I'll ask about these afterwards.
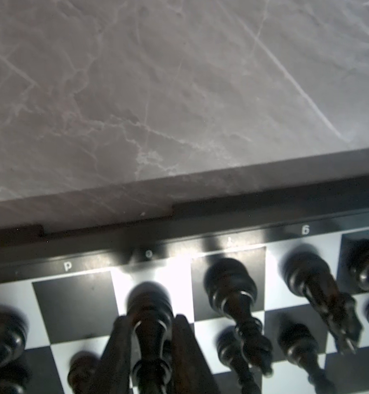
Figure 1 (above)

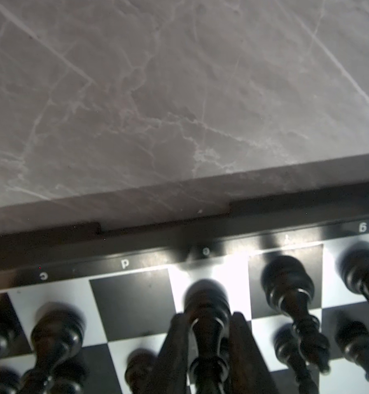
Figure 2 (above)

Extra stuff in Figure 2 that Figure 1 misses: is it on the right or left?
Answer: Left.
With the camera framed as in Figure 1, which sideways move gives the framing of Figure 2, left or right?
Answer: Left.
